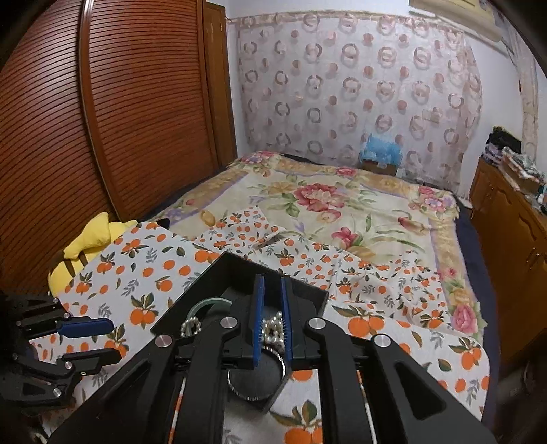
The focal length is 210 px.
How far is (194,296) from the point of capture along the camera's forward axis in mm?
208

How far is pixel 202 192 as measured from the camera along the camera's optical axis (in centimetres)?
96.5

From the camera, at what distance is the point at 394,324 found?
201 millimetres

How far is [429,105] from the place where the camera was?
1.139m

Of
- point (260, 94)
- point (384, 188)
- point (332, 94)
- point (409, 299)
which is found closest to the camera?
point (409, 299)

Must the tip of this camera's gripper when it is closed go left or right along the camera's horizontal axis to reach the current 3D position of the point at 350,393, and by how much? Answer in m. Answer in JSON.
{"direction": "right", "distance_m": 0.021}

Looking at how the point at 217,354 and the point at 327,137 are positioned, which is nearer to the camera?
the point at 217,354

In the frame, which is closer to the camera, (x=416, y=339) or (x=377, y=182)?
(x=416, y=339)

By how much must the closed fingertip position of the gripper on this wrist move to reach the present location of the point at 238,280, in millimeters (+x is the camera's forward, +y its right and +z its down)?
(119, -43, 24)

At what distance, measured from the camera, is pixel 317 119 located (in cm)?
170.4

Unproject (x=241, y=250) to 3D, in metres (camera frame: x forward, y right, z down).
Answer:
(0.702, -0.103, 0.068)

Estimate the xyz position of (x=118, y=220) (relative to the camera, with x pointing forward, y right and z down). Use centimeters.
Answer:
(77.5, -70.2, -4.6)

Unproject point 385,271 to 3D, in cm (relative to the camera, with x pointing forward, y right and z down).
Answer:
(54.5, 32.8, 11.8)

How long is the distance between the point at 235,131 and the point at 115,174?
163.9 cm

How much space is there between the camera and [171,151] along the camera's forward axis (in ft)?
3.090

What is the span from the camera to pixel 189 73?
838mm

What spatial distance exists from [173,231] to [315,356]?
778mm

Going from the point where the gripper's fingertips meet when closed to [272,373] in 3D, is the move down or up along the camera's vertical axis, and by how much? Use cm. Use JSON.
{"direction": "down", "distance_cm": 10.7}

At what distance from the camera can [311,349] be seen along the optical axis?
0.069 m

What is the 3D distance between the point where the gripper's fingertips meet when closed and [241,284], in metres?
0.128

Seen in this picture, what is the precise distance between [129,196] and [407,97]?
6.709 ft

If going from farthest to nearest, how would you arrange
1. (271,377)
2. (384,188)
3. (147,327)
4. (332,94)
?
(332,94)
(384,188)
(147,327)
(271,377)

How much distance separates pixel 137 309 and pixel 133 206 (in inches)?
30.36

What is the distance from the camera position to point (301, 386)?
0.165 m

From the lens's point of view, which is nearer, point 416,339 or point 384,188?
point 416,339

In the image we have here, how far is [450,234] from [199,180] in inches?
53.12

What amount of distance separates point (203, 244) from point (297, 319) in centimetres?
68.5
